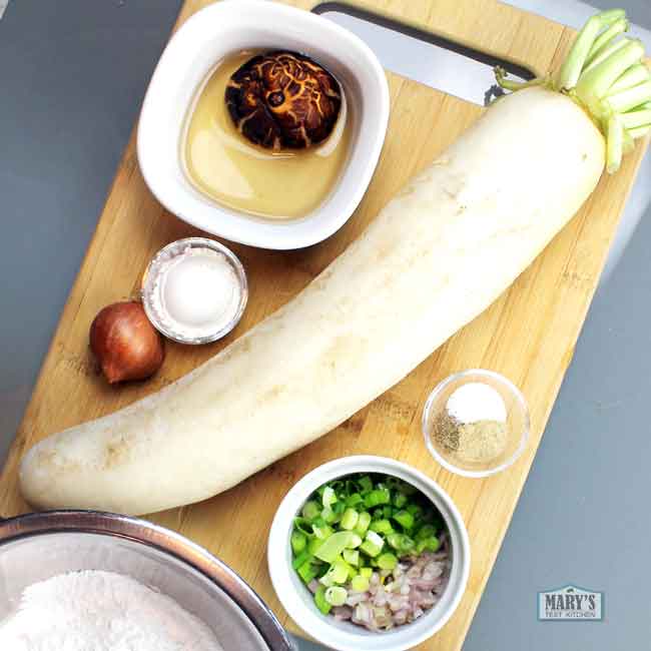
### What's the distance from my viewpoint to the small glass bowl seen at (157, 269)? Give it in centimetres.
Estimated at 67.6 cm.

### Under 30 cm from the camera, the white daikon radish? (Y/N)
N

### How far does the bowl rim seen at (493, 379) lie from the point of view of this shot? Give it in centimetres.
I'd say 66.7 cm.

### distance camera the surface at (317, 165)
Give it in centimetres.
It's about 67.9 cm away.

